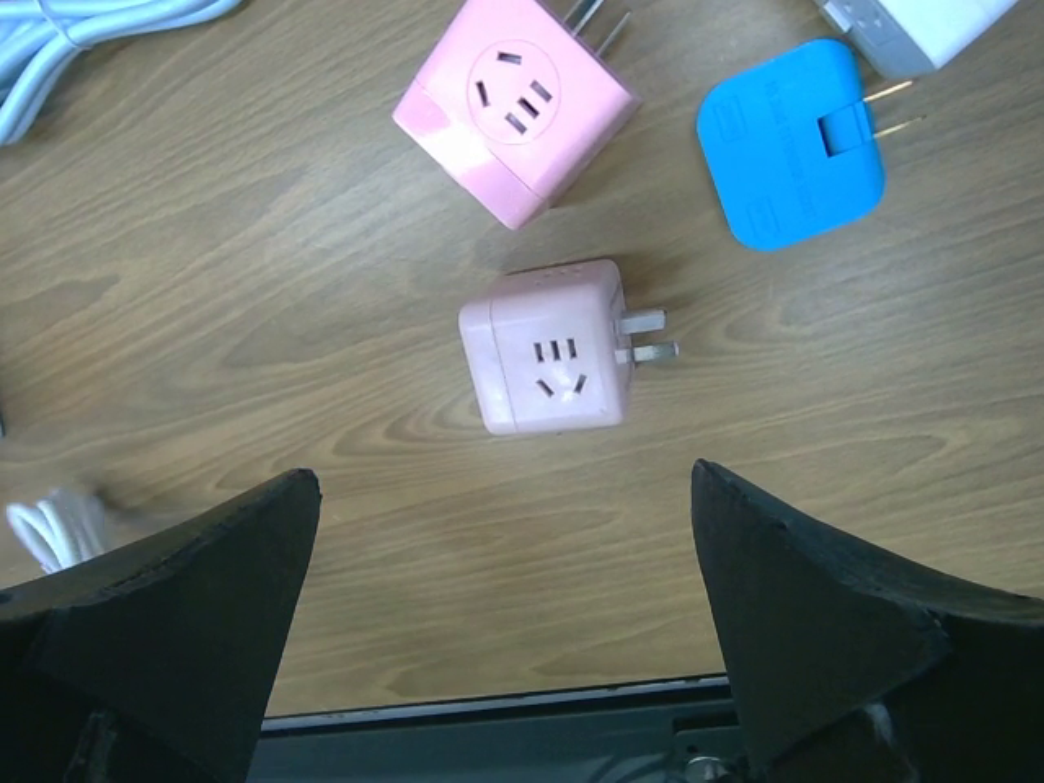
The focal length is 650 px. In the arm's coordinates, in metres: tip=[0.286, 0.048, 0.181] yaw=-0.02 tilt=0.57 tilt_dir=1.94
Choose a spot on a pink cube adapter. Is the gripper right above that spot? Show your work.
Pink cube adapter: at (513, 101)
Spot straight below the gripper: (573, 359)
Gap right in the image ~ -0.020 m
Gap up in the image ~ 0.088 m
Image right, in the arm's axes = (cos(yaw), sin(yaw)) = (cos(-0.02), sin(-0.02)) = (1.000, -0.020)
Image up, in the arm's axes = (-sin(yaw), cos(yaw)) = (0.020, 1.000)
Move = gap right * image right + gap up * image up = -0.020 * (1.000, -0.020) + 0.088 * (0.020, 1.000) = (-0.018, 0.088) m
New position = tip + move = (0.286, 0.048) + (-0.018, 0.088) = (0.268, 0.136) m
Distance to move = sqrt((-0.018)**2 + 0.088**2) = 0.090 m
Lined up (within 0.02 m)? 0.090 >= 0.02, so no
